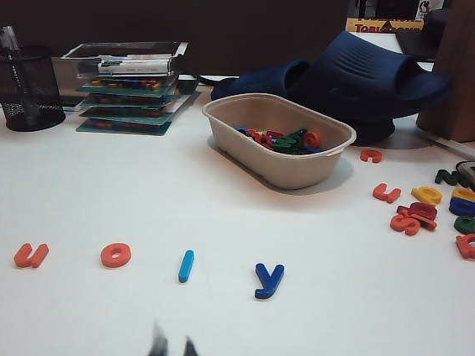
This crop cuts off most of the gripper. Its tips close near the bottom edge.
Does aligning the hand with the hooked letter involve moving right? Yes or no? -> no
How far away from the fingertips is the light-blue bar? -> 21.0 centimeters
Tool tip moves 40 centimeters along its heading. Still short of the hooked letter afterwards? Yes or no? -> no
